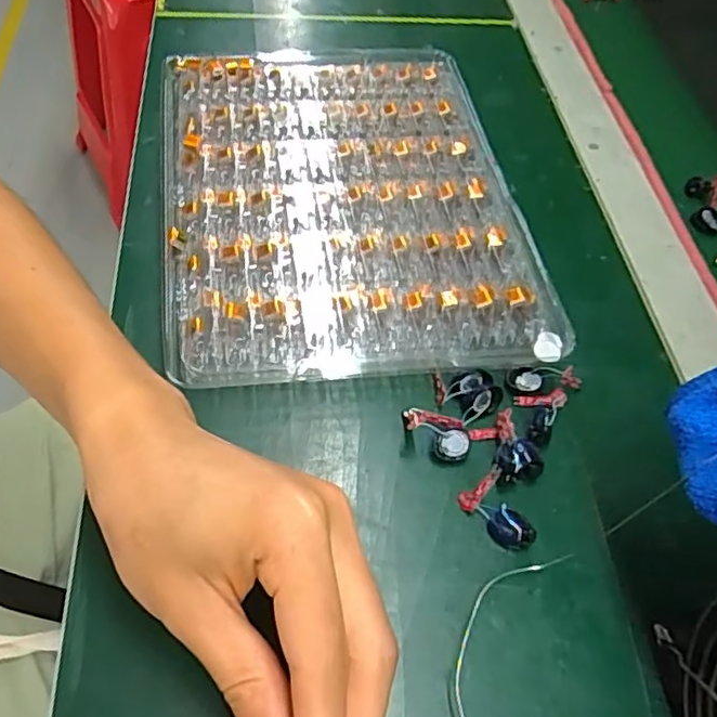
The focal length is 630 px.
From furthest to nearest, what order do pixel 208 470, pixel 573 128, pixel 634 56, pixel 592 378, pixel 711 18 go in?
1. pixel 711 18
2. pixel 634 56
3. pixel 573 128
4. pixel 592 378
5. pixel 208 470

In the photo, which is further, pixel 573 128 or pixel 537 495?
pixel 573 128

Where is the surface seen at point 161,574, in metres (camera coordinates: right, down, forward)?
(-0.064, 0.070, 0.199)

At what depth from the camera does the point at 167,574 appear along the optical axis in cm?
19.8

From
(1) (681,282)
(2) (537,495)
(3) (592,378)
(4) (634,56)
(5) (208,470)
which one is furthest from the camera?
(4) (634,56)

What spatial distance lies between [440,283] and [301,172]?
108 mm

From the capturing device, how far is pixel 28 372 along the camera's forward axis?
272 millimetres

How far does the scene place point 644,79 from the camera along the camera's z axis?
0.68 meters

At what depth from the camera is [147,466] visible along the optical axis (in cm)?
21.0

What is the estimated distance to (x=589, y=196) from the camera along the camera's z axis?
0.42 m

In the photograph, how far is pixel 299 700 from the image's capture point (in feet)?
0.59

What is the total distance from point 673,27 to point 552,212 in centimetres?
70.3

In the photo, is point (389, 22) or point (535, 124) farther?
point (389, 22)

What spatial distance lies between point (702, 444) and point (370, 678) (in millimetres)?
142

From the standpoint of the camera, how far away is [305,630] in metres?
0.18

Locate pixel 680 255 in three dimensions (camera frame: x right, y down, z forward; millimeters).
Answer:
(195, -64, 413)

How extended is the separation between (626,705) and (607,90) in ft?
1.40

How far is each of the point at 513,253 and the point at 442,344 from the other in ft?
0.25

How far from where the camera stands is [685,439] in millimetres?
246

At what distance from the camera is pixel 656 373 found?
0.35 metres

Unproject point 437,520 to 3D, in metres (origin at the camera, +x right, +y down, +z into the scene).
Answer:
(0.034, 0.072, 0.289)

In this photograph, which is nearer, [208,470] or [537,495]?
[208,470]

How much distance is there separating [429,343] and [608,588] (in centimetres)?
13.3
